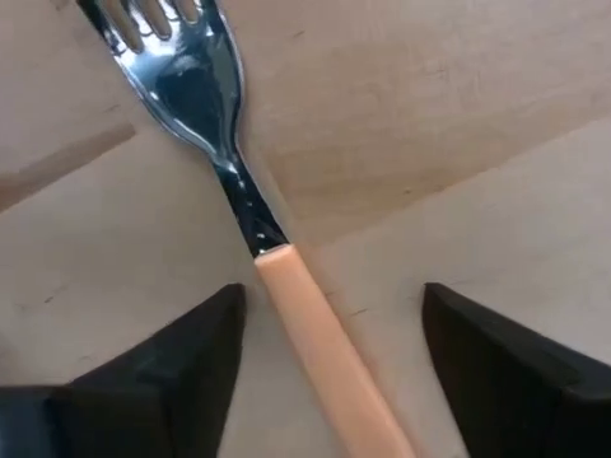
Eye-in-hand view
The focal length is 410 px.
**Find the distance between the table at (502, 140) and the camera. (in metres)**
0.100

**is the fork at (260, 242) further away than 0.25 m from cam**
No

